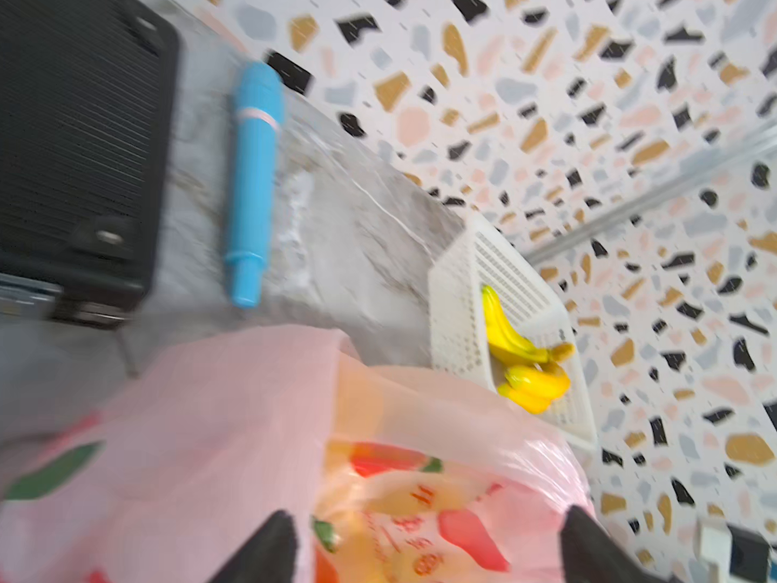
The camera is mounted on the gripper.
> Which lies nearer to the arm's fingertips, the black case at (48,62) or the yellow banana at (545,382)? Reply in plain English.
the black case
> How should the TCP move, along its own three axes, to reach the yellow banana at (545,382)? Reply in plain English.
Move the gripper 16.2 cm right, 21.5 cm down and 35.4 cm forward.
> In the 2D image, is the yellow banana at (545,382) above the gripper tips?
Yes.
